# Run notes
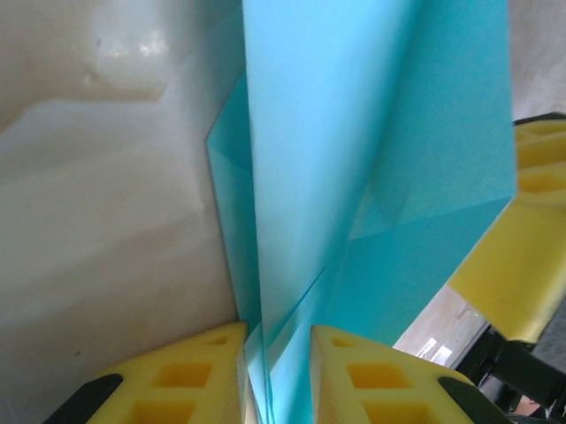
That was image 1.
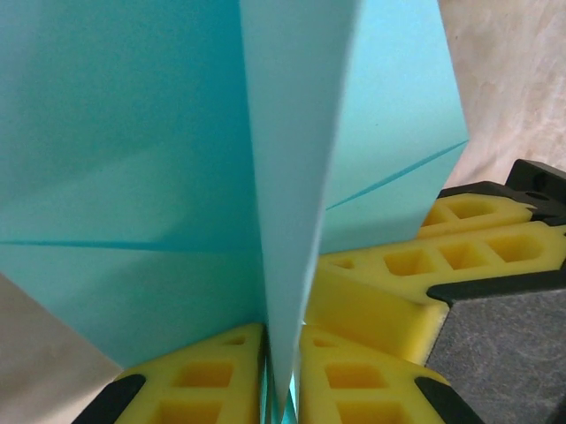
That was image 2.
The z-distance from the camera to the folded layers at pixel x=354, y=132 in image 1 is 9.3cm.
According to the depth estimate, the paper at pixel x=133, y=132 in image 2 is 7.0cm from the camera.
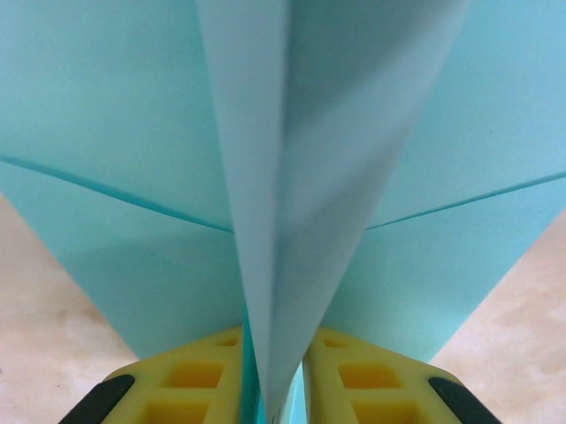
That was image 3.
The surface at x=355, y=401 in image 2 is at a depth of 5.8cm.
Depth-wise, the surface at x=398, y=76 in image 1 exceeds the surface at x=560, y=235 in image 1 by 2.9cm.
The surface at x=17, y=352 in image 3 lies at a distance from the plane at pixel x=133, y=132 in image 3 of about 7.0cm.
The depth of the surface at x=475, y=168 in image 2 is 19.5cm.
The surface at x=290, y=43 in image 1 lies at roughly 6.9cm from the camera.
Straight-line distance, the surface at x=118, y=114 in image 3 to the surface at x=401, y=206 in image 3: 6.3cm.
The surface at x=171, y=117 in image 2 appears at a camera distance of 7.2cm.
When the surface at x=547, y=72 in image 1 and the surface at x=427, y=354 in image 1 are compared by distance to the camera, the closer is the surface at x=547, y=72 in image 1.
